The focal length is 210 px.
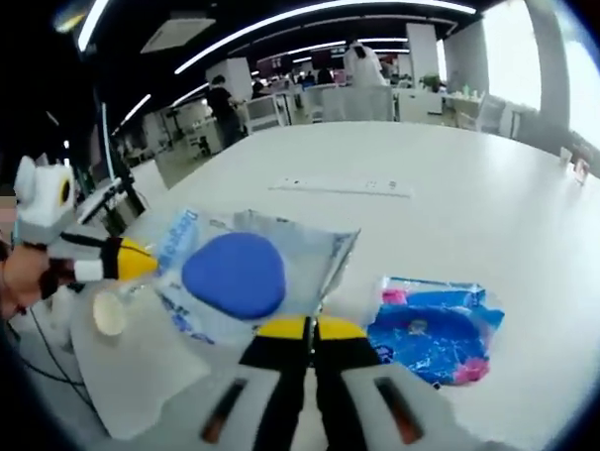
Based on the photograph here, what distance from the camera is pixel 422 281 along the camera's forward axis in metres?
0.198

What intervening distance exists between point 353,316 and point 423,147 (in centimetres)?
52.2

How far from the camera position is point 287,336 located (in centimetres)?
8.7

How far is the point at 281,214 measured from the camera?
1.177 ft

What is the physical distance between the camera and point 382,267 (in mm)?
229

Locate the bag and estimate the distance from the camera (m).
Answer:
[309, 252], 0.156 m

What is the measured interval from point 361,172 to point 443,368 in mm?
384

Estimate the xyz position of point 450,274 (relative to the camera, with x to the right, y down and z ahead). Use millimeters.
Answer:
(177, 58, 193)

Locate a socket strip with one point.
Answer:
[341, 186]

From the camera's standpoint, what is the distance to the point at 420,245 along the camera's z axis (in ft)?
0.782

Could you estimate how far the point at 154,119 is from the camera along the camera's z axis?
3.972 metres

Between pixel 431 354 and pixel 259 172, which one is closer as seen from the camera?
pixel 431 354

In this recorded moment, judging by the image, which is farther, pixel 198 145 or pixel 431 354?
pixel 198 145

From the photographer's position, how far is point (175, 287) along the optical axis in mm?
169

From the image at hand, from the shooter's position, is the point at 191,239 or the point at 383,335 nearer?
the point at 383,335

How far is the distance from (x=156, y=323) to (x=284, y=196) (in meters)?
0.320

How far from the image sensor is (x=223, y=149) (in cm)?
375.4

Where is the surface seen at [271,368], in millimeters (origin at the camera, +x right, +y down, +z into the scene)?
(-11, 53, 64)

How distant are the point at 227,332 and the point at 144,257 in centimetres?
12.3
